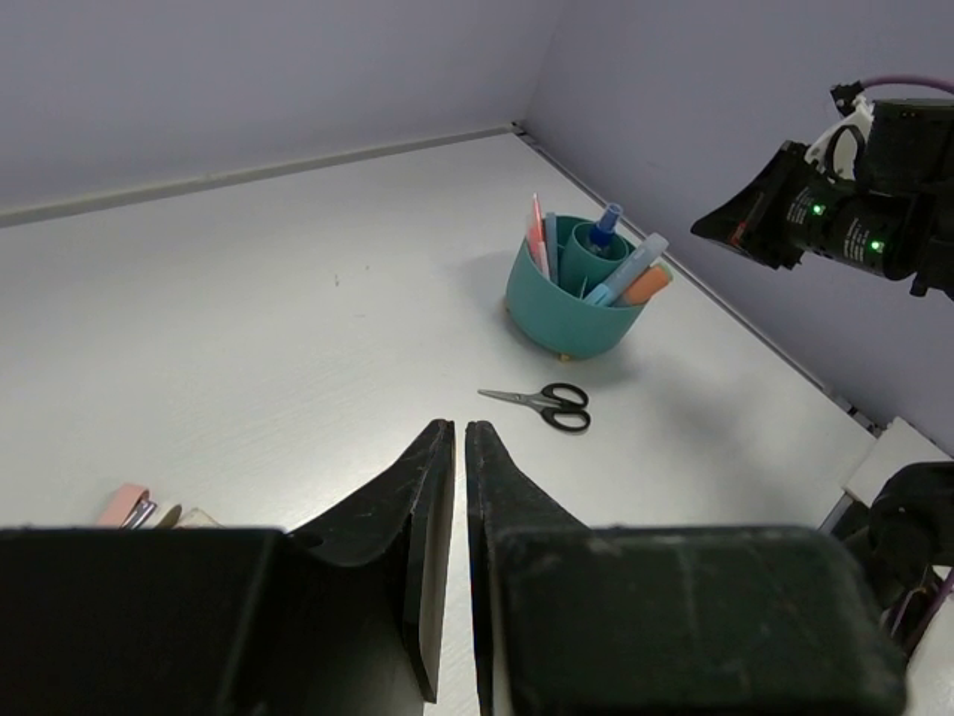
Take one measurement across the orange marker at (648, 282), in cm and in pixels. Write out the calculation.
Actual size ≈ 5.7 cm
Edges: (622, 305), (667, 268)
Size in the image = √((667 − 622)² + (305 − 268)²) = 58 px
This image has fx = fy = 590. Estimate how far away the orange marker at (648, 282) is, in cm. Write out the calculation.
Distance = focal length × actual size ÷ size in the image = 590 × 5.7 ÷ 58 = 58.0 cm
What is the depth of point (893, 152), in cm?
39.4
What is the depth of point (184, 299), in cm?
54.8
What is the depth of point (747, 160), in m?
0.770
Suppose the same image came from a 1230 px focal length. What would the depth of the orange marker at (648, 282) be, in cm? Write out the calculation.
Distance = focal length × actual size ÷ size in the image = 1230 × 5.7 ÷ 58 = 120.9 cm
